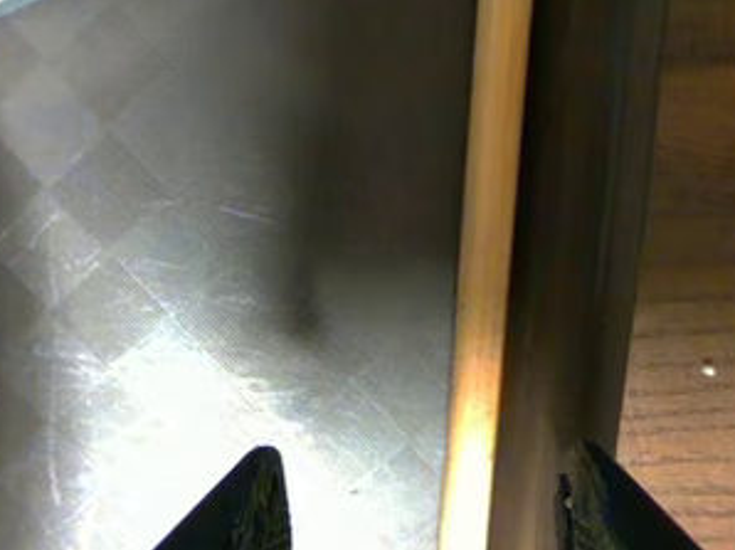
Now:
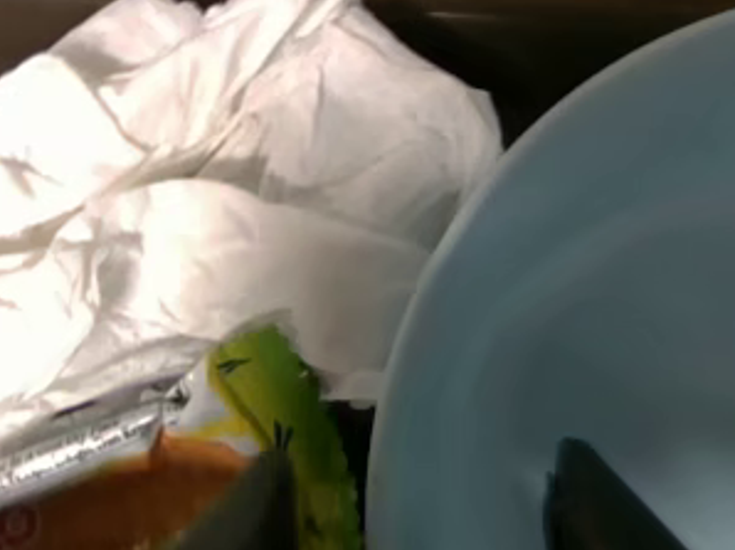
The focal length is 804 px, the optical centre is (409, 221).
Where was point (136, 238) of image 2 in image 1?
out of view
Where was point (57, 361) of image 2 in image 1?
out of view
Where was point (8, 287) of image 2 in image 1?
out of view
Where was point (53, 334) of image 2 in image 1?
out of view
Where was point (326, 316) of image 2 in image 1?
out of view
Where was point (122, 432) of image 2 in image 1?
out of view
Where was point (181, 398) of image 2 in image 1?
out of view
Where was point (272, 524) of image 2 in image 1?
on the gripper
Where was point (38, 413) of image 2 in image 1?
out of view
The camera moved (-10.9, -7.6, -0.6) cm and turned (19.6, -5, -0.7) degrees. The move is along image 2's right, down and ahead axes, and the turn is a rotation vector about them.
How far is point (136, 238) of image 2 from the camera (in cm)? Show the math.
Match in image 1: out of view, so can't triangulate
Estimated depth ≈ 11.1 cm
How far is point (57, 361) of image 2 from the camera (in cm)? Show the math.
Match in image 1: out of view, so can't triangulate
Estimated depth ≈ 10.9 cm
